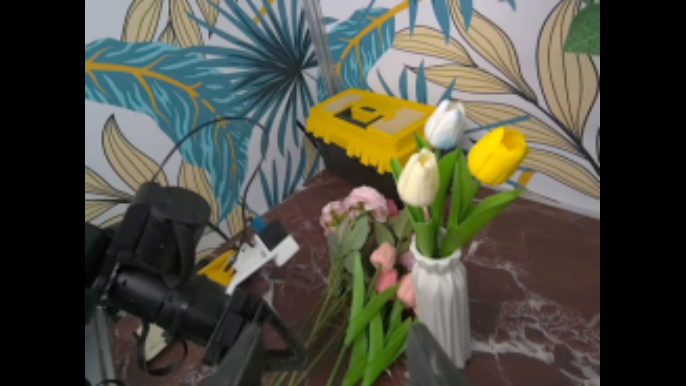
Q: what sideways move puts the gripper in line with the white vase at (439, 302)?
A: Approximately 114 millimeters right.
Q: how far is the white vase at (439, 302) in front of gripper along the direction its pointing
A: Approximately 174 millimeters.
